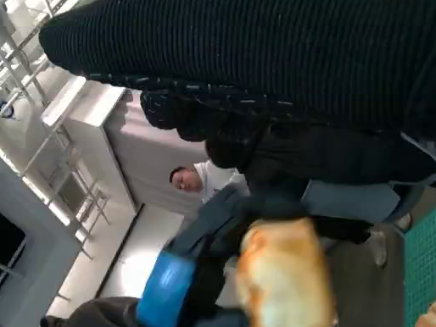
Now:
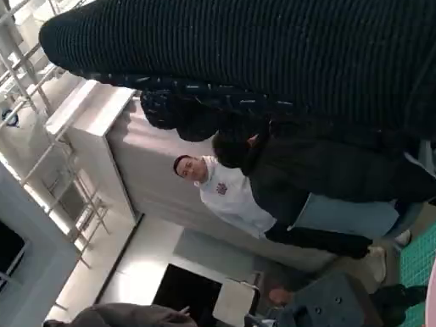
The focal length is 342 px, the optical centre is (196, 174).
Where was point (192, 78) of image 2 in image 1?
on the gripper
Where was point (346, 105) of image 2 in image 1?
on the gripper
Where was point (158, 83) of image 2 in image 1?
on the gripper
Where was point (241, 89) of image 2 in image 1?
on the gripper
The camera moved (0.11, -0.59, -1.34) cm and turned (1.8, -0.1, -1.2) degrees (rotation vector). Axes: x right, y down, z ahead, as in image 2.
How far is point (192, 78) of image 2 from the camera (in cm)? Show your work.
Same point in image 1: it moves with the camera, so can't triangulate
Estimated depth ≈ 7.1 cm
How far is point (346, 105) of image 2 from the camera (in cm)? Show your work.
Same point in image 1: it moves with the camera, so can't triangulate
Estimated depth ≈ 6.2 cm
